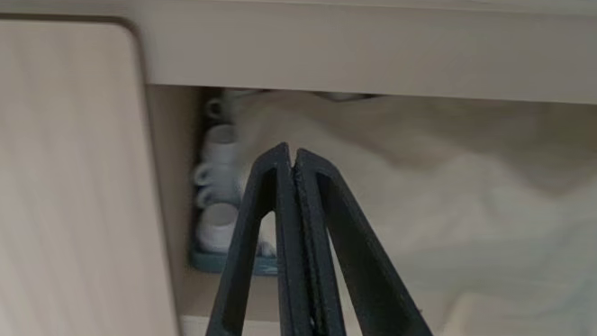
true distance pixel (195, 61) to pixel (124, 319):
42.9cm
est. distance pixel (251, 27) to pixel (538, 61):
25.8cm
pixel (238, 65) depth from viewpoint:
55.6cm
